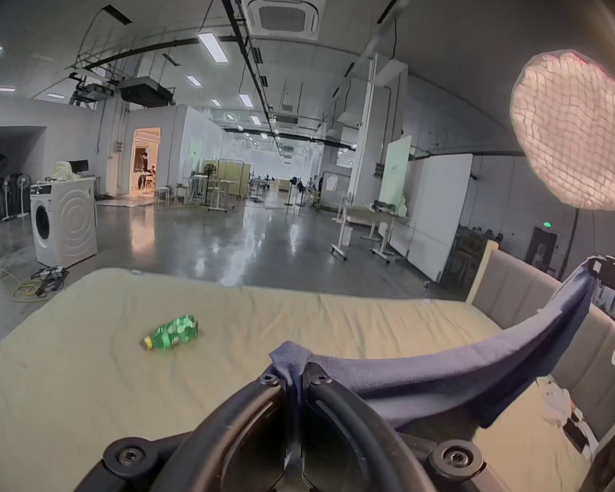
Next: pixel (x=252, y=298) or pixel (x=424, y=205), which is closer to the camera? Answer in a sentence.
Pixel (x=252, y=298) sits closer.
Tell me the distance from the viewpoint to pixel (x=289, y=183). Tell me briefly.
Somewhere near 7.12 m.
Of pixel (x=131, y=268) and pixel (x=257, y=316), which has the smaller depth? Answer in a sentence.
Pixel (x=257, y=316) is nearer.
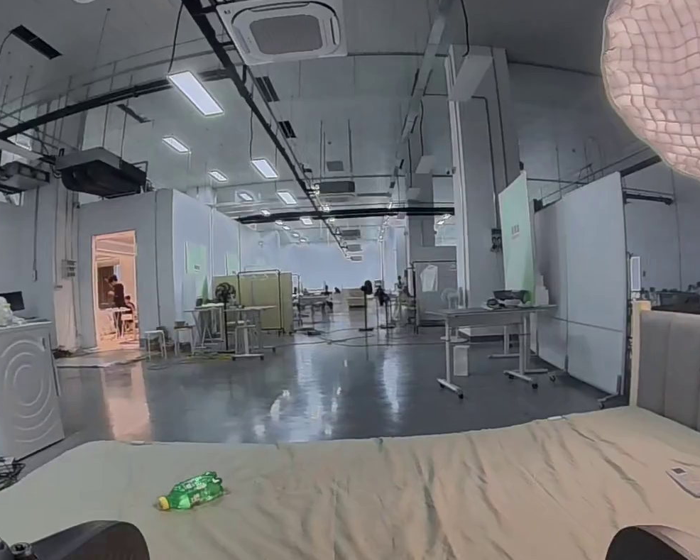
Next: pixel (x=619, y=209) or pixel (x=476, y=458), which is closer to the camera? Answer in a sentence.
Pixel (x=476, y=458) sits closer.
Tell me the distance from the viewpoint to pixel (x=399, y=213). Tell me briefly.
Somewhere near 8.01 m.
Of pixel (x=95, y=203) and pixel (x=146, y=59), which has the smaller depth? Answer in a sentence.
Pixel (x=146, y=59) is nearer.
